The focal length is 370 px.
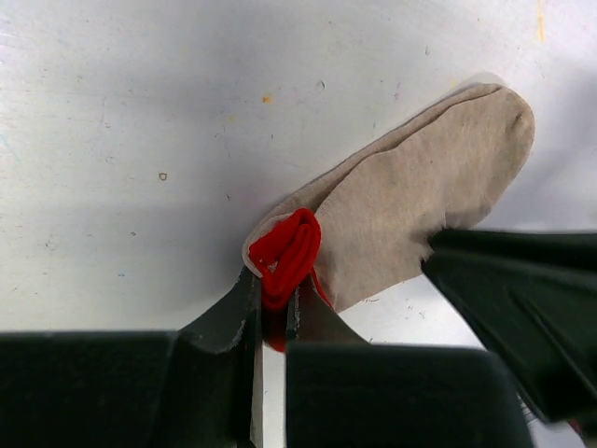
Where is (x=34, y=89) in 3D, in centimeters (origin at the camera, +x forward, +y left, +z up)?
(9.4, 6.8, 3.6)

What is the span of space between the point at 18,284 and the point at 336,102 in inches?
4.93

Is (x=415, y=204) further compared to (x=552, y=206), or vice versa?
(x=552, y=206)

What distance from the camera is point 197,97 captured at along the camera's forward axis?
0.114m

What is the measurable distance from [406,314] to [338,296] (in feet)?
0.264

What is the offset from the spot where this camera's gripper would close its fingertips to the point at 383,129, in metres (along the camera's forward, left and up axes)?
(0.006, -0.043, 0.059)

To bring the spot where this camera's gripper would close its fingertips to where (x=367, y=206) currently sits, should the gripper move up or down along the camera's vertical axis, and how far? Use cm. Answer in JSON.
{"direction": "up", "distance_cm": 2.6}

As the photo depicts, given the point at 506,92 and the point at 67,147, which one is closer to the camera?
the point at 67,147

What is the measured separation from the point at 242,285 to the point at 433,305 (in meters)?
0.182

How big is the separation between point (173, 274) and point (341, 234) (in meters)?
0.073

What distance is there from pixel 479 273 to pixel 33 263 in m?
0.162

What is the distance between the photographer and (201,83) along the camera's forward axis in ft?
0.369

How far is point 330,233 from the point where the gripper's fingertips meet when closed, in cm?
2.7

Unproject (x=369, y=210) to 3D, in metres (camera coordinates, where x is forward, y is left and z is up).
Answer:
(0.165, -0.033, 0.007)

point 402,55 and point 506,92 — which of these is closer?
point 402,55

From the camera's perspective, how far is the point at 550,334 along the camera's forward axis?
0.140m

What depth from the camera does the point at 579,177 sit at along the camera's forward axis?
262mm

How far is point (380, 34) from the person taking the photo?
0.435ft

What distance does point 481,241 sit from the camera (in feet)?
0.555

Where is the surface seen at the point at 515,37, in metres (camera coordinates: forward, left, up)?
(0.165, -0.100, 0.086)

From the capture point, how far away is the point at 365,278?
0.184 metres

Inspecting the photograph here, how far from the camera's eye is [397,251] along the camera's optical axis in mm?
185

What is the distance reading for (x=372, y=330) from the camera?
228mm

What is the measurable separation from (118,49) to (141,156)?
3.1 cm

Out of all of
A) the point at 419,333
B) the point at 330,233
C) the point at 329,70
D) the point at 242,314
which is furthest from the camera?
the point at 419,333

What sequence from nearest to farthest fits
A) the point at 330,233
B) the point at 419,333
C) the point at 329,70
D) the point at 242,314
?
the point at 242,314 → the point at 329,70 → the point at 330,233 → the point at 419,333

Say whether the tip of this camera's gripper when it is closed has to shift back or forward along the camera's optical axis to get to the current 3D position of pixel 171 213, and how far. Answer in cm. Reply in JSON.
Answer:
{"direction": "back", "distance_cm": 2.1}
